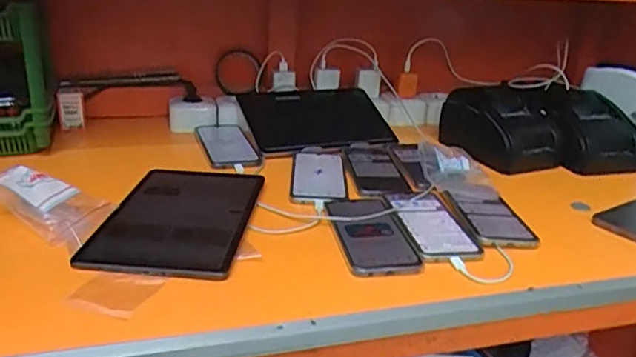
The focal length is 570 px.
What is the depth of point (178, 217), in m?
0.683
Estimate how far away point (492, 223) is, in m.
0.727
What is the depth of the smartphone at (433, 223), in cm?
71.3
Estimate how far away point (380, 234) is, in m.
0.671
